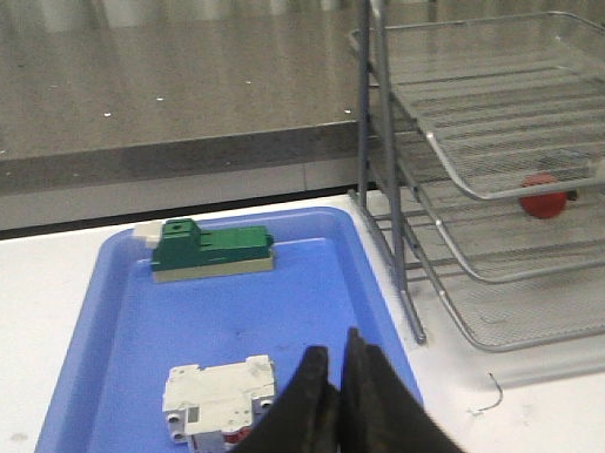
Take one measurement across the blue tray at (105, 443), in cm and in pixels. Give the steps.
Real size ≈ 26.8 cm
Edges: (55, 391), (374, 279)
Apparent size = sqrt((374 - 55)^2 + (391 - 279)^2) = 338 px
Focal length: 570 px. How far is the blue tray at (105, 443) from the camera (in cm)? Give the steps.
Distance = focal length * real size / apparent size = 570 * 26.8 / 338 = 45.2 cm
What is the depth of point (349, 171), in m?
0.721
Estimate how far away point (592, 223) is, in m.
0.621
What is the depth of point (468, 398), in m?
0.444
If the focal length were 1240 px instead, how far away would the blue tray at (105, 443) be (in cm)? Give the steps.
Distance = focal length * real size / apparent size = 1240 * 26.8 / 338 = 98.3 cm
